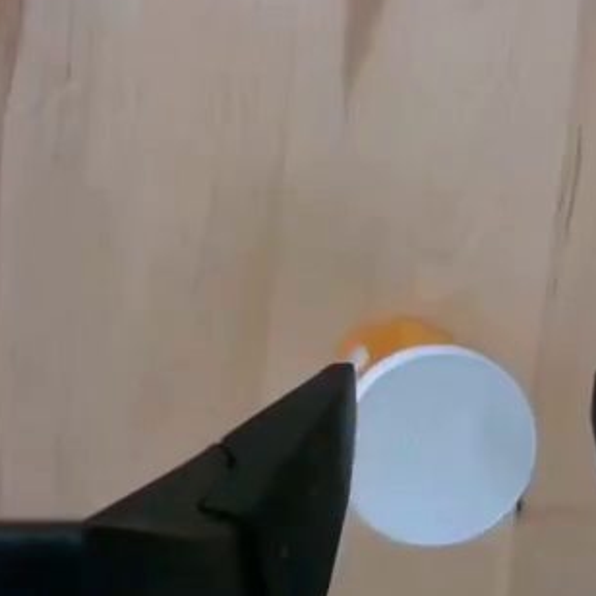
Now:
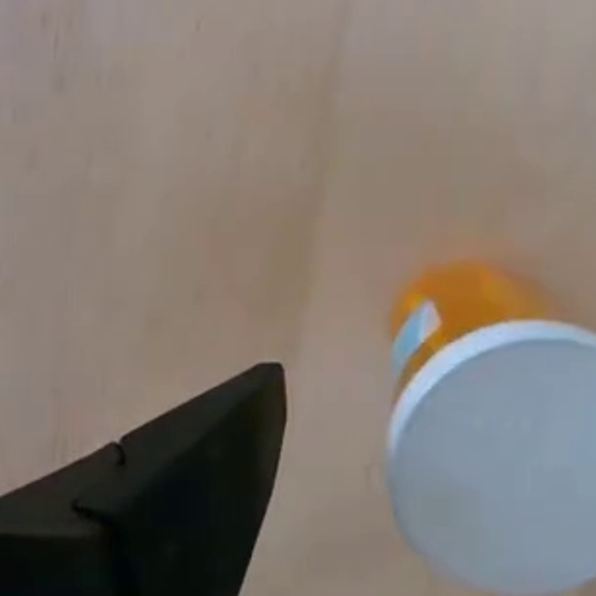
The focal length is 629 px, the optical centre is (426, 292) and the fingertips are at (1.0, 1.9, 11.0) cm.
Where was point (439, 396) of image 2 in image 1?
[369, 402]
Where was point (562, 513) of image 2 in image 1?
[461, 481]
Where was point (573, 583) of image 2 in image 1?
[473, 535]
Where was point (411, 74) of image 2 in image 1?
[338, 179]
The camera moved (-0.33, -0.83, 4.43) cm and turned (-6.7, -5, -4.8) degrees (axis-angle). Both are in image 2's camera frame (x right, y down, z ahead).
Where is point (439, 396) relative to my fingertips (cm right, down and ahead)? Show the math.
Same point in image 1: (369, 402)
Lens distortion: small
With the camera's turn undone = (369, 402) rotated by (6.7, 5, 4.8) degrees = (419, 324)
Shift in y = 324 − 396 = -72 px
Pixels from centre = 324 − 292 = 32 px
Depth = (focal length × move down − pixels from centre × move ahead) / shift = (629 × (-0.83) − 32 × 4.43) / (-72) = (-522.07 − 141.76) / (-72) = -663.83 / (-72) = 9.2 cm
Right of the camera = (x − centre x) × depth / focal length = (439 − 426) × 9.2 / 629 = 0.2 cm
Down from the camera = (y − centre y) × depth / focal length = (396 − 292) × 9.2 / 629 = 1.5 cm
Offset = (right, down, depth) − fingertips = (0.2, 1.5, 9.2) − (1.0, 1.9, 11.0) = (-0.8, -0.4, -1.8) cm
Would the fingertips close on that exact spot? yes
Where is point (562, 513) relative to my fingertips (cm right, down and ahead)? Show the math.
Same point in image 1: (461, 481)
Lens distortion: small
With the camera's turn undone = (461, 481) rotated by (6.7, 5, 4.8) degrees = (502, 409)
Shift in y = 409 − 513 = -104 px
Pixels from centre = 409 − 292 = 117 px
Depth = (focal length × move down − pixels from centre × move ahead) / shift = (629 × (-0.83) − 117 × 4.43) / (-104) = (-522.07 − 518.31) / (-104) = -1040.38 / (-104) = 10.0 cm
Right of the camera = (x − centre x) × depth / focal length = (562 − 426) × 10.0 / 629 = 2.2 cm
Down from the camera = (y − centre y) × depth / focal length = (513 − 292) × 10.0 / 629 = 3.5 cm
Offset = (right, down, depth) − fingertips = (2.2, 3.5, 10.0) − (1.0, 1.9, 11.0) = (1.2, 1.6, -1.0) cm
Would the fingertips close on that exact spot? maybe
